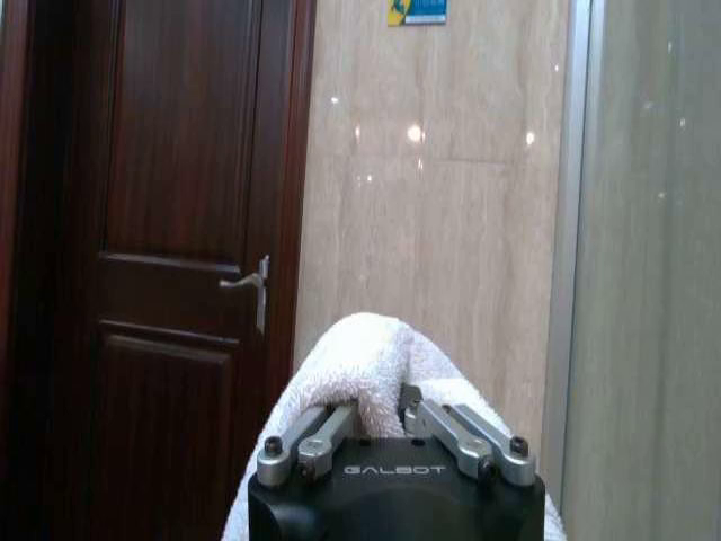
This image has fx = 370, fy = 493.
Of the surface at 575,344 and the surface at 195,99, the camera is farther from the surface at 195,99.
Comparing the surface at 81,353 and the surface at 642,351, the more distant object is the surface at 81,353.
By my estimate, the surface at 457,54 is 75 cm from the camera.
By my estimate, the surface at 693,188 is 67 cm from the camera.
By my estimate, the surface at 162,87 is 99 cm from the camera.
